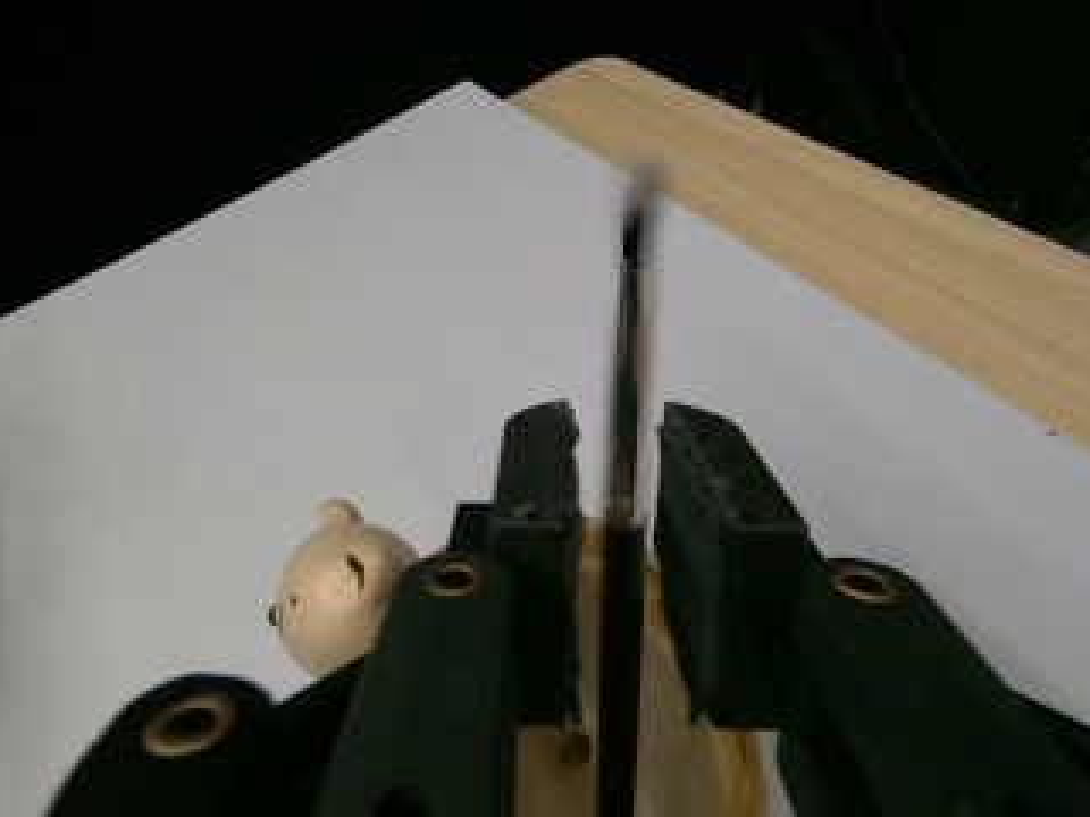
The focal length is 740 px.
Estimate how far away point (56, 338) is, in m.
0.398
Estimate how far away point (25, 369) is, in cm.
38.6
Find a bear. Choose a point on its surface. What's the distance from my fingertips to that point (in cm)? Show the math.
Where the fingertips would meet: at (599, 451), depth: about 11.2 cm
Bear: at (335, 590), depth: about 11.6 cm
Forward = object depth - fingertip depth = 11.6 - 11.2 = 0.4 cm
Right of the fingertips: about -4.1 cm
Down from the fingertips: about 2.2 cm
Total distance = sqrt(forward^2 + right^2 + down^2) = sqrt(0.4^2 + (-4.1)^2 + 2.2^2) = 4.7 cm
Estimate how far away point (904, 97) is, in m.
1.189
